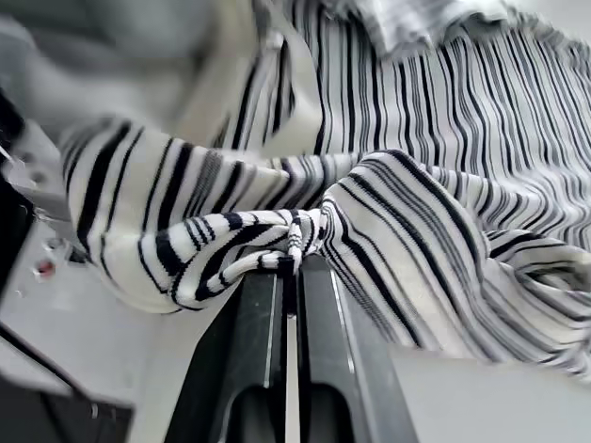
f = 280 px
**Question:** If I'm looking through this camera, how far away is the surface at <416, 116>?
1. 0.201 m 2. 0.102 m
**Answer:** 1

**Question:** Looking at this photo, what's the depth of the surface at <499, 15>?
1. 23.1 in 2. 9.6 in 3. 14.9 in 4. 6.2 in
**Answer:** 2

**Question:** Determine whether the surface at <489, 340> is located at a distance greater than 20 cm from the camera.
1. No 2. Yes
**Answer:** 1

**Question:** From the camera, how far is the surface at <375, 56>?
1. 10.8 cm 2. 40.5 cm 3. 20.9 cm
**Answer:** 3

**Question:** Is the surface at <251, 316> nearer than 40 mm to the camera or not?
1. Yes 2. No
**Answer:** 2

